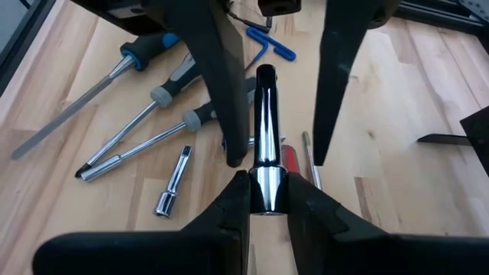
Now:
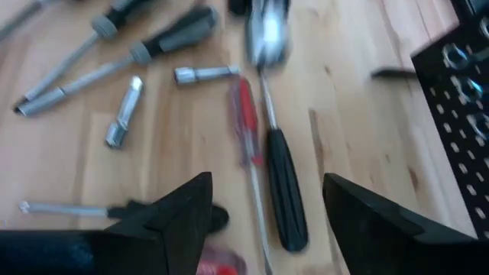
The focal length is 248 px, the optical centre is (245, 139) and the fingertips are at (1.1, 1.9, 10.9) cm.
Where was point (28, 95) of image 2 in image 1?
[90, 161]
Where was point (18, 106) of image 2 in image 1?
[80, 172]
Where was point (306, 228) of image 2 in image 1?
out of view
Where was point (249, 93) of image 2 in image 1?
[295, 160]
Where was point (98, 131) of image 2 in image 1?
[148, 197]
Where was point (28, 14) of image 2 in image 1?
[100, 88]
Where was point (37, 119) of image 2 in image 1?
[94, 184]
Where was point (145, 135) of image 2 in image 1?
[191, 201]
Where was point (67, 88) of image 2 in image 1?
[123, 153]
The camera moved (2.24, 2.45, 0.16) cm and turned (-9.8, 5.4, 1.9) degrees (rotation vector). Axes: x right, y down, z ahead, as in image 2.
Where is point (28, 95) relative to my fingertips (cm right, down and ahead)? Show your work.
Match in image 1: (90, 161)
Lens distortion: small
Corrected for the turn = (90, 161) rotated by (9.8, -5.4, -1.9) degrees = (56, 124)
Parallax in y = 124 - 95 = 29 px
Pixels from centre = 124 - 139 = -15 px
Depth = (focal length * move down - pixels from centre * move ahead) / parallax = (248 * 2.45 - (-15) * 0.16) / 29 = (607.6 - (-2.4)) / 29 = 610 / 29 = 21.0 cm
Right of the camera ~ -18.6 cm
Down from the camera ~ -3.8 cm
Offset = (right, down, depth) - fingertips = (-18.6, -3.8, 21.0) - (1.1, 1.9, 10.9) = (-19.7, -5.7, 10.1) cm
Between the fingers? no
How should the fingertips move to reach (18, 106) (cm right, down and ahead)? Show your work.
Match in image 1: (80, 172)
Lens distortion: small
Corrected for the turn = (80, 172) rotated by (9.8, -5.4, -1.9) degrees = (46, 136)
Parallax in y = 136 - 106 = 30 px
Pixels from centre = 136 - 139 = -3 px
Depth = (focal length * move down - pixels from centre * move ahead) / parallax = (248 * 2.45 - (-3) * 0.16) / 30 = (607.6 - (-0.48)) / 30 = 608.08 / 30 = 20.3 cm
Right of the camera ~ -18.8 cm
Down from the camera ~ -2.7 cm
Offset = (right, down, depth) - fingertips = (-18.8, -2.7, 20.3) - (1.1, 1.9, 10.9) = (-19.9, -4.6, 9.4) cm
Between the fingers? no
